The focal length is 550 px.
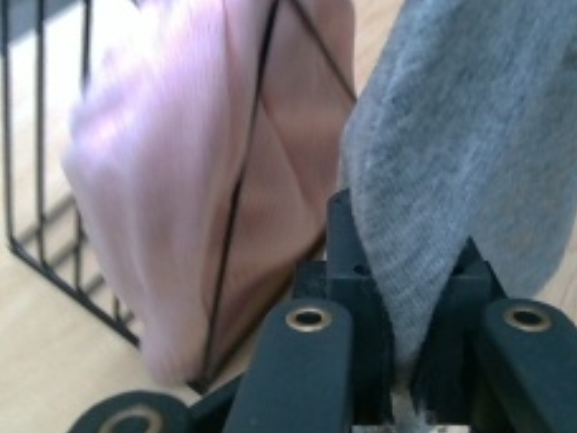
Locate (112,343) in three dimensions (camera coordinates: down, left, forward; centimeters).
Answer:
(6.9, 9.5, 30.7)

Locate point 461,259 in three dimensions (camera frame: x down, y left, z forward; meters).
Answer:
(0.007, -0.028, 0.087)

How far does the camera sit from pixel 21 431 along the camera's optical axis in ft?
0.929

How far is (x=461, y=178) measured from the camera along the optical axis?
3.18 inches

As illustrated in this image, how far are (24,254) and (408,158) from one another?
31.9 cm

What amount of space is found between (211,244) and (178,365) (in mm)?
91

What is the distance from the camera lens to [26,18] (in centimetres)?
150.8

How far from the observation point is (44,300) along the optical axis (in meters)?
0.326

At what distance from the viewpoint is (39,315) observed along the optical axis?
12.63 inches

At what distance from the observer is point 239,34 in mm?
164

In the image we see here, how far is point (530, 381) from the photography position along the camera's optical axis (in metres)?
0.059

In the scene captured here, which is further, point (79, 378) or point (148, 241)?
point (79, 378)

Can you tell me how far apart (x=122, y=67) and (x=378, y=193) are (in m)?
0.124

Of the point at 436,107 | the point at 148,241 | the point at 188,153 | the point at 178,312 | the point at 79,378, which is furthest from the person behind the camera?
the point at 79,378

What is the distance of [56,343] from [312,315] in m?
0.273

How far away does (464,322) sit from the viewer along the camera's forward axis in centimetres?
8.1

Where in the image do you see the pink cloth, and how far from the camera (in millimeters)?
(198, 163), 176 millimeters

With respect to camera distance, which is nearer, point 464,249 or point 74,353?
point 464,249
